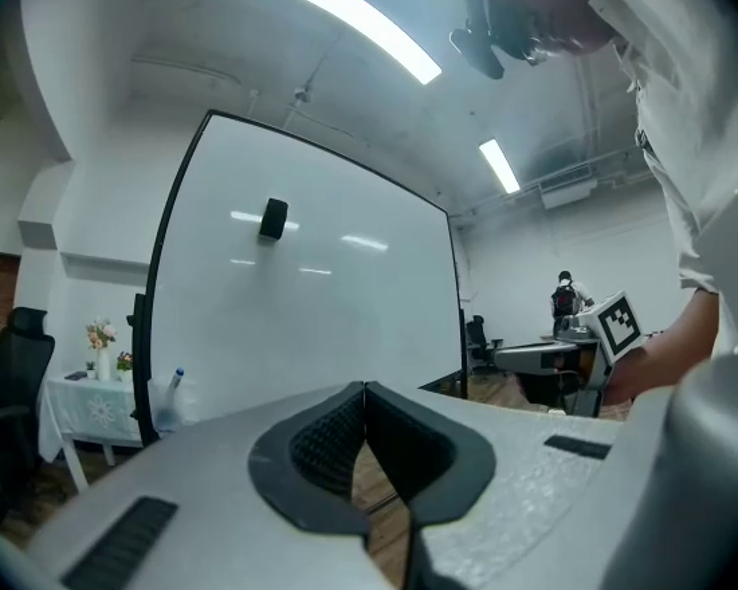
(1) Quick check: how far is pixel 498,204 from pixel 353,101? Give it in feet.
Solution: Around 10.2 feet, point to point.
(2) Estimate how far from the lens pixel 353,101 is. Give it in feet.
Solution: It's about 5.3 feet away.
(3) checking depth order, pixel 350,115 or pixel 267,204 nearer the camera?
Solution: Looks like pixel 267,204.
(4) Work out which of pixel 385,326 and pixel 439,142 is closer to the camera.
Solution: Pixel 385,326 is nearer.
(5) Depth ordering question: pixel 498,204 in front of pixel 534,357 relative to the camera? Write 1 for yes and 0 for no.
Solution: 0
